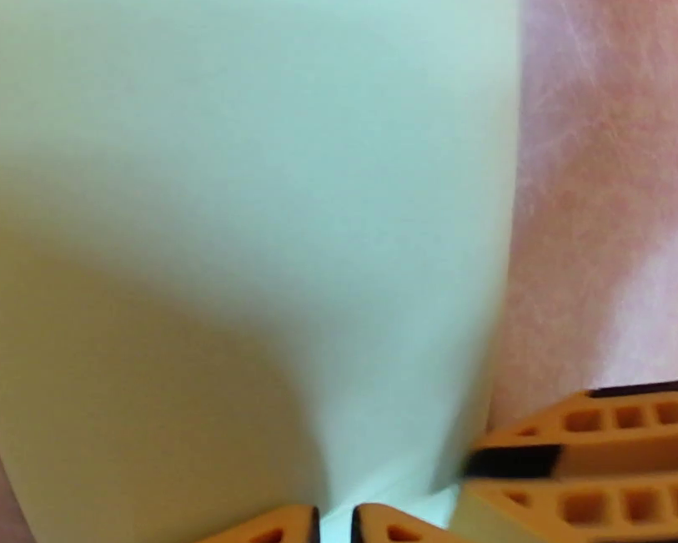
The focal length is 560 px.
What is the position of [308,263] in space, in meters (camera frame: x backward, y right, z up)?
(-0.082, -0.004, 0.001)

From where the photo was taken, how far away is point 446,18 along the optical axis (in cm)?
9.0

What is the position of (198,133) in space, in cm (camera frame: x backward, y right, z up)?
(-6.5, -1.7, 1.6)

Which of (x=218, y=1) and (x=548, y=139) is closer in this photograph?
(x=218, y=1)

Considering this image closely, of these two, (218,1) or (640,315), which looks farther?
(640,315)

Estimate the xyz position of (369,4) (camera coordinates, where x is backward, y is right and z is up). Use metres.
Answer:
(-0.078, 0.005, 0.040)

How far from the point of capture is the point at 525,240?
123 millimetres

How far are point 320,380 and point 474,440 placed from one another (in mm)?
59

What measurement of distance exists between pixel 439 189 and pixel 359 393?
1.50 inches

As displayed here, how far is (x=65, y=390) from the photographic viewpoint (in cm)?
6.0

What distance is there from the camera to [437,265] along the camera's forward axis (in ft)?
0.335

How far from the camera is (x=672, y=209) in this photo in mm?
215

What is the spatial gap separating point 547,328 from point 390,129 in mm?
82

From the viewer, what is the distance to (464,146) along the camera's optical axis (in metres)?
0.100

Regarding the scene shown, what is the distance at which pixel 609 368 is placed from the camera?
19.3cm

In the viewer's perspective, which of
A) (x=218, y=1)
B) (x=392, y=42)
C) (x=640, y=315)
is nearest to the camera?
(x=218, y=1)

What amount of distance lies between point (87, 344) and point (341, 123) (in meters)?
0.046

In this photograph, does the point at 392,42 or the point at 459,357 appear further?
the point at 459,357

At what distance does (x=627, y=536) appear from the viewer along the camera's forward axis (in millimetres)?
88

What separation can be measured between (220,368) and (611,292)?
0.146 metres

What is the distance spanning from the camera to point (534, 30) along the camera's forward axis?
4.32 inches

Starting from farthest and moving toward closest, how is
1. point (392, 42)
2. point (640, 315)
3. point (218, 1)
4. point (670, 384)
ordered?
1. point (640, 315)
2. point (670, 384)
3. point (392, 42)
4. point (218, 1)

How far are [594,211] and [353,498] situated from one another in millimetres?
103
